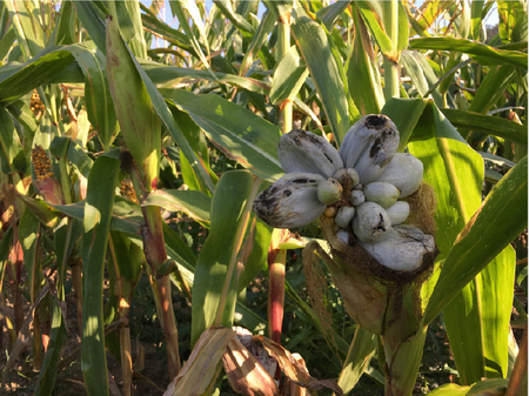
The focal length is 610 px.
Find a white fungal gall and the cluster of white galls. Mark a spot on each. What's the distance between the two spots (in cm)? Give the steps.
White fungal gall: at (401, 248), depth ≈ 45.3 cm
Cluster of white galls: at (365, 198), depth ≈ 46.3 cm
Difference across the image ≈ 4.5 cm
Depth difference = 46.3 - 45.3 = 1.0 cm
Distance = sqrt(difference across the image^2 + depth difference^2) = sqrt(4.5^2 + 1.0^2) = 4.6 cm
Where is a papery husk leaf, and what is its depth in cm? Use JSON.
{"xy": [295, 367], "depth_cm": 65.0}
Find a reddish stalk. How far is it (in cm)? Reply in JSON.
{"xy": [161, 284], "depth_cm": 73.3}
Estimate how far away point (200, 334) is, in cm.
61.2
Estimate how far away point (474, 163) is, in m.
0.59
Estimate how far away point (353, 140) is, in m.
0.48
